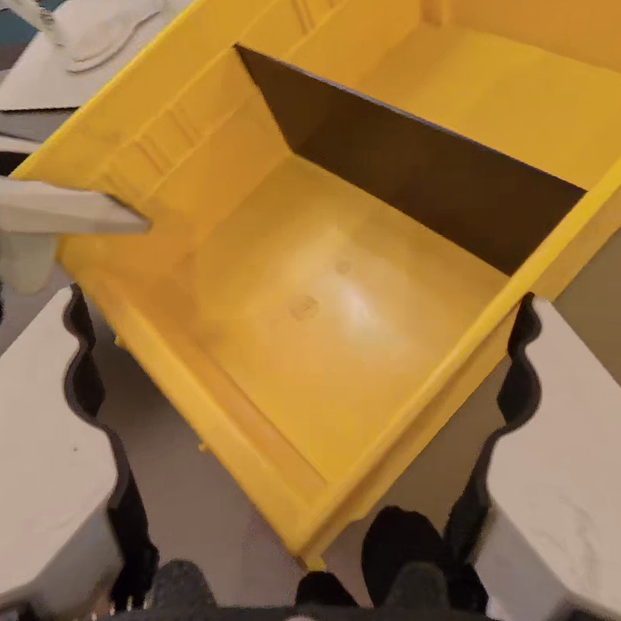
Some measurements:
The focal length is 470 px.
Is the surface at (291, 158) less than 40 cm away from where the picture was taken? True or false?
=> true
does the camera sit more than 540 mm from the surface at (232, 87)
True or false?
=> false
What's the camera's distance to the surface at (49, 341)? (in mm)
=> roughly 100 mm
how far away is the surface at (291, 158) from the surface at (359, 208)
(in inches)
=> roughly 2.6 in
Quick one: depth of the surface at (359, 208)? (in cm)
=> roughly 26.9 cm
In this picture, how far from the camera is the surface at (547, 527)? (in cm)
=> roughly 6.6 cm
